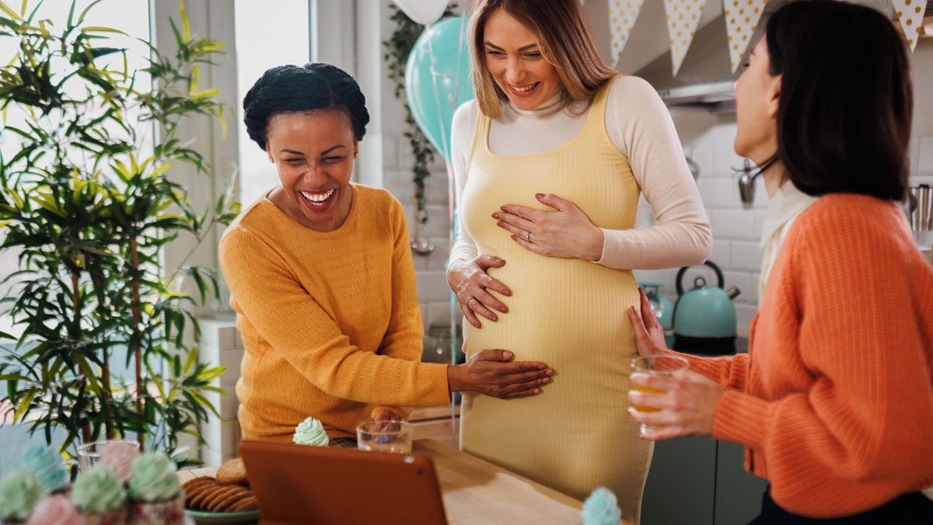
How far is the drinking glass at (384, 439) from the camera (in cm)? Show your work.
Endpoints: (356, 433), (412, 437)
Actual size ≈ 9.0 cm
Size in pixels = √((412 - 356)² + (437 - 433)²) = 56 px
Focal length ≈ 780 px
Distance from the camera = focal length × actual size / size in pixels = 780 × 9.0 / 56 = 125.4 cm
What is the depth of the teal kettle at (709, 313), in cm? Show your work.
Endpoints: (707, 260), (707, 355)
Actual size ≈ 32.9 cm
Size in pixels = 355 - 260 = 95 px
Distance from the camera = focal length × actual size / size in pixels = 780 × 32.9 / 95 = 270.1 cm
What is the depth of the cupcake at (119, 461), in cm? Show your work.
Endpoints: (132, 443), (118, 479)
Actual size ≈ 4.5 cm
Size in pixels = √((132 - 118)² + (479 - 443)²) = 39 px
Distance from the camera = focal length × actual size / size in pixels = 780 × 4.5 / 39 = 90.0 cm
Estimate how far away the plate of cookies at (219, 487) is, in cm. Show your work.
Endpoints: (184, 501), (257, 501)
Actual size ≈ 10.6 cm
Size in pixels = 257 - 184 = 73 px
Distance from the camera = focal length × actual size / size in pixels = 780 × 10.6 / 73 = 113.3 cm
